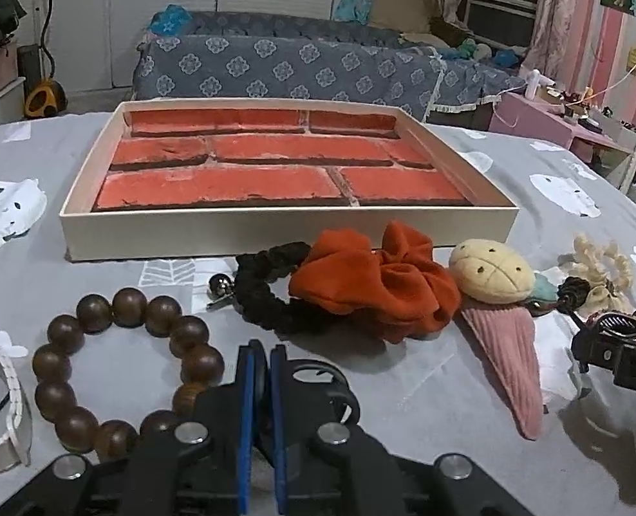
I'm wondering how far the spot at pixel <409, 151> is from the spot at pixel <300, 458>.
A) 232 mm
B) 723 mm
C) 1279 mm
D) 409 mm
D
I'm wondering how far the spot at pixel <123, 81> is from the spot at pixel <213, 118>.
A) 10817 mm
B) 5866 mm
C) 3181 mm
C
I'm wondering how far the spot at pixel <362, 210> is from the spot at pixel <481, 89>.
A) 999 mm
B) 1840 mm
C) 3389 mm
B
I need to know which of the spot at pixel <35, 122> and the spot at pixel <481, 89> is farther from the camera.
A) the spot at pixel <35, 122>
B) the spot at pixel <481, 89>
B
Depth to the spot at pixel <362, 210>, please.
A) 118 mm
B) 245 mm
B
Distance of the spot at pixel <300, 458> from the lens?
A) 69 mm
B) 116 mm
A
